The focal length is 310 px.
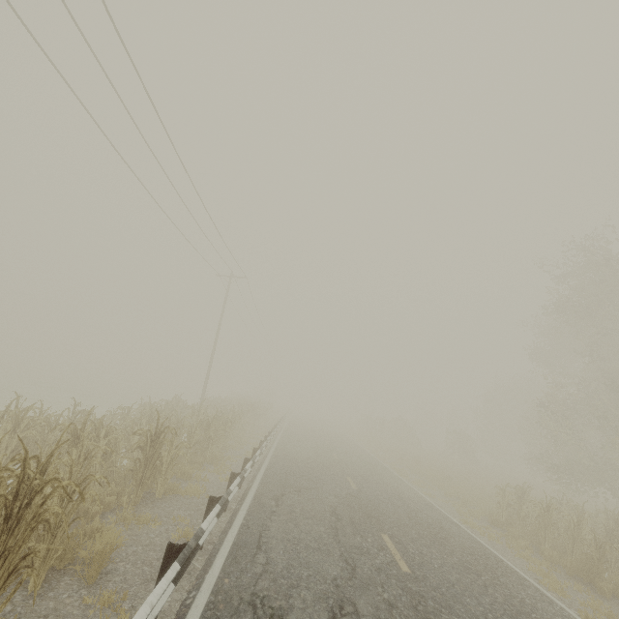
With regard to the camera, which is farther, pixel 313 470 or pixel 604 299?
pixel 604 299

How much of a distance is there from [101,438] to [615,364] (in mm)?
31315

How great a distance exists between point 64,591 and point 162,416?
30.4 ft

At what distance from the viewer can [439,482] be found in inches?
739

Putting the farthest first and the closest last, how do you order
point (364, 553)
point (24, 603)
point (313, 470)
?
1. point (313, 470)
2. point (364, 553)
3. point (24, 603)

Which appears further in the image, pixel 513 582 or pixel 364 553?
pixel 513 582

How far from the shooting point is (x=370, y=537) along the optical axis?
24.9 feet

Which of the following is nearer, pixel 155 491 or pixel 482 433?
pixel 155 491

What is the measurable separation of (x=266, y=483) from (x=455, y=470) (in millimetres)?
21222

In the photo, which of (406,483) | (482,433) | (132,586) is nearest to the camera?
(132,586)

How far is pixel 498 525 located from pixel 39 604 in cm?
1458

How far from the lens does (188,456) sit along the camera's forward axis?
1084 cm

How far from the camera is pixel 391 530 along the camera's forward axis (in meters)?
8.38

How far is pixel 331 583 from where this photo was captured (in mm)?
5293

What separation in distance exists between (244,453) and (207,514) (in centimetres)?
952

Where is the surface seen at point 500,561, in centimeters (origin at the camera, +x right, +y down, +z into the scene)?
(512, 675, 830)

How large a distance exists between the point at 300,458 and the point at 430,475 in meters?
8.93

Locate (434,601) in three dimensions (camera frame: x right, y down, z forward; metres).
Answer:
(2.20, 5.13, 5.44)
